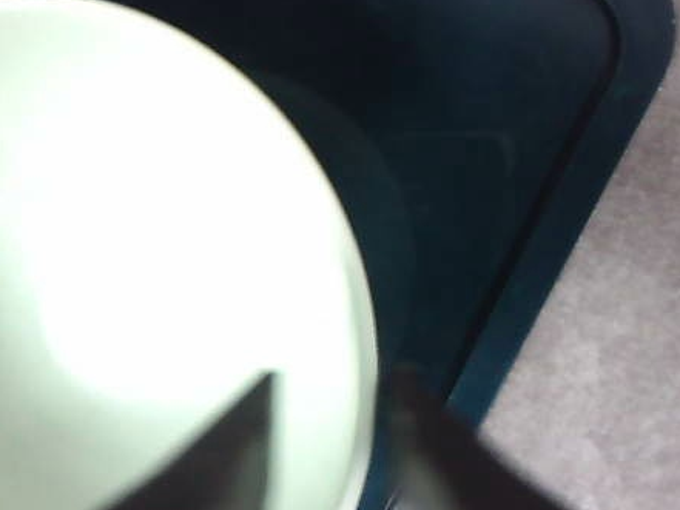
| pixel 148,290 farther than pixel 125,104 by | 25 mm |
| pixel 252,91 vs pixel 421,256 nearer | pixel 252,91 |
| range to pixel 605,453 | 175 mm |
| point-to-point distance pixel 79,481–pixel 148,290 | 49 mm |
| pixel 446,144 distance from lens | 167 mm |
